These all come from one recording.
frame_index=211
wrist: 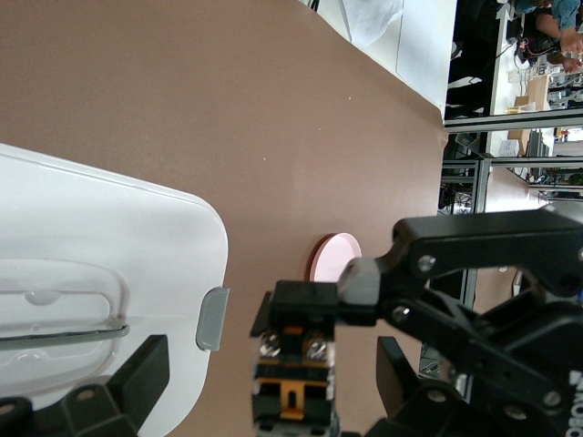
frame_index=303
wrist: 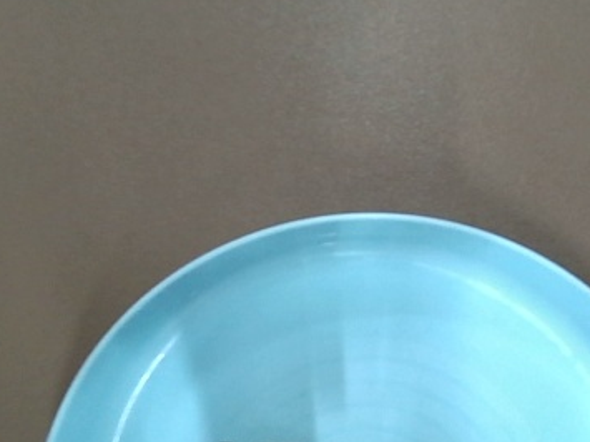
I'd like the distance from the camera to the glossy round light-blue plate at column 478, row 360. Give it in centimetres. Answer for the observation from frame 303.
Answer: 18 centimeters.
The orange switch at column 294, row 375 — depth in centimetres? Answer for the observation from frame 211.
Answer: 14 centimeters.
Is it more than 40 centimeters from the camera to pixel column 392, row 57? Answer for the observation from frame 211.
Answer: Yes.
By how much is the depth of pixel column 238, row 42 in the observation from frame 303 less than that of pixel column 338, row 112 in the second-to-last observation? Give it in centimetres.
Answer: 55 centimeters.
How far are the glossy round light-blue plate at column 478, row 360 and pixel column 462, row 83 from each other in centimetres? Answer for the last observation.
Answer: 8 centimeters.
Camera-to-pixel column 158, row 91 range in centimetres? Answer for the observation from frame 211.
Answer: 45 centimeters.
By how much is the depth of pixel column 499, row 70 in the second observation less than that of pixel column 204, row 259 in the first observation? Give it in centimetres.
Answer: 16 centimeters.
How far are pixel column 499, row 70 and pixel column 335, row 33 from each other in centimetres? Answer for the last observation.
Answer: 5 centimeters.
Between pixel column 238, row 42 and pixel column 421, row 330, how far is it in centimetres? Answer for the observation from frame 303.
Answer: 10 centimeters.
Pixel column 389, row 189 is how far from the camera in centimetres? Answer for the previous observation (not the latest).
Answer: 94 centimeters.
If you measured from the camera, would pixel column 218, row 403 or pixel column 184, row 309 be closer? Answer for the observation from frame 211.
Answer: Pixel column 184, row 309.
